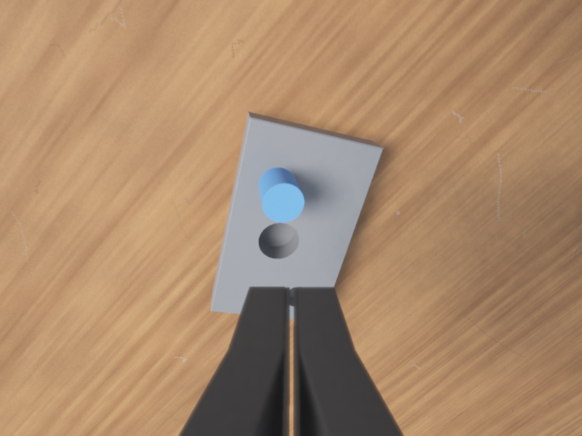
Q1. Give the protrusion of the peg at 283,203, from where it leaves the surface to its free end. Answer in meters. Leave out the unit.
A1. 0.02

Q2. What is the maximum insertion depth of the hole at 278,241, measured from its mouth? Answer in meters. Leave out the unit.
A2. 0.01

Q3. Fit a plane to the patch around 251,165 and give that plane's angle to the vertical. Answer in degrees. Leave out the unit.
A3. 90

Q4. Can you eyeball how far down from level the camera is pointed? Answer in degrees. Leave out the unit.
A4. 63

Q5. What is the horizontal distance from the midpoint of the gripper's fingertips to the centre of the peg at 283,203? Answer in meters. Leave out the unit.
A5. 0.01

